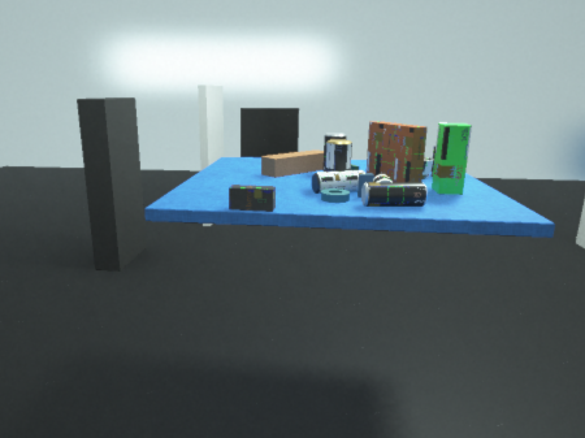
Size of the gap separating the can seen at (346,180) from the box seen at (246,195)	0.157 meters
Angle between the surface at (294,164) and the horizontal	89°
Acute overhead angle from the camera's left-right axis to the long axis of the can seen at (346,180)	18°
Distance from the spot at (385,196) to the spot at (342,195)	0.100 meters
